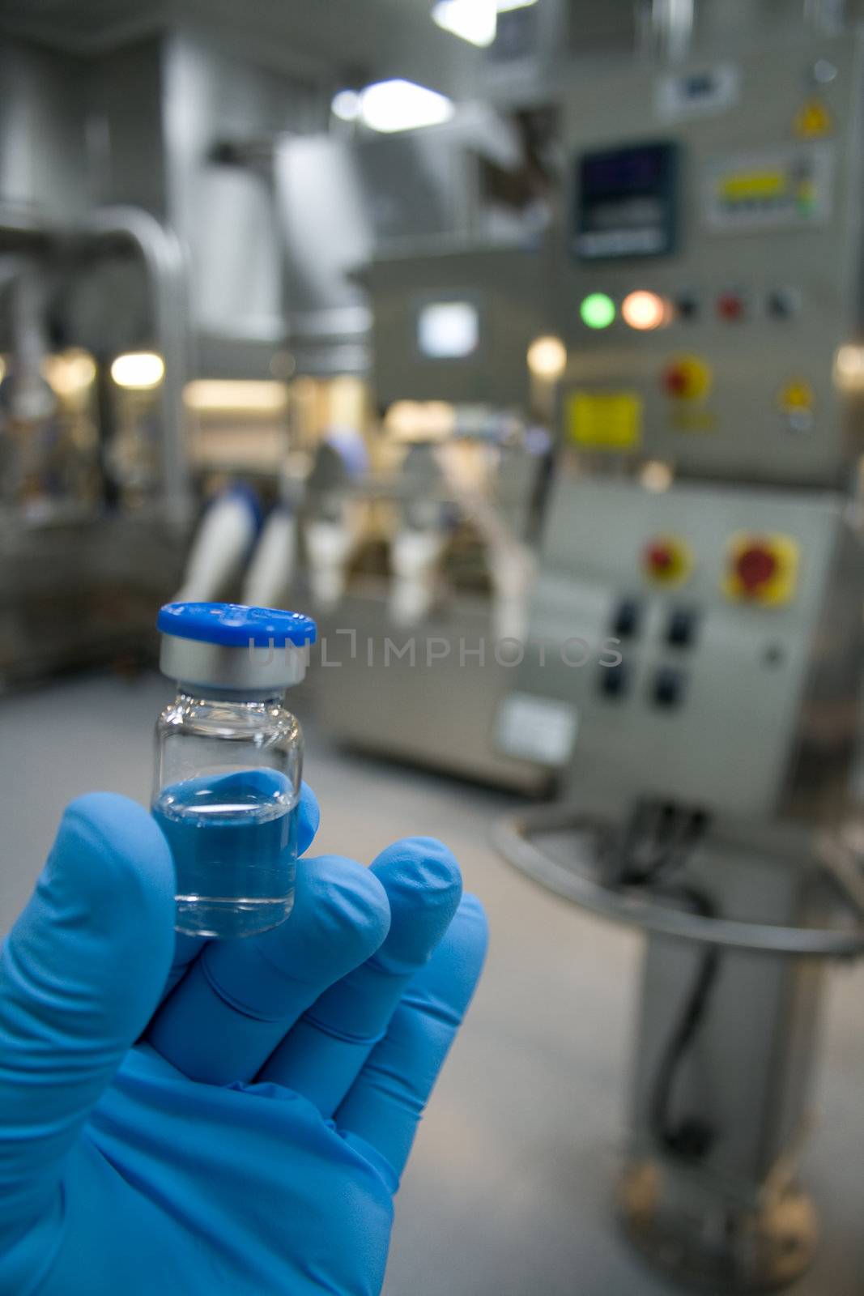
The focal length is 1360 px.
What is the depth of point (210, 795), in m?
0.188
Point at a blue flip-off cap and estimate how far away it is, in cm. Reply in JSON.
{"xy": [236, 625], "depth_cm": 16.5}
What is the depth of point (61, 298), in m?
0.258
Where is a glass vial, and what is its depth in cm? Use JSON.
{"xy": [229, 764], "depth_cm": 19.4}
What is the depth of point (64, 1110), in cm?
17.7
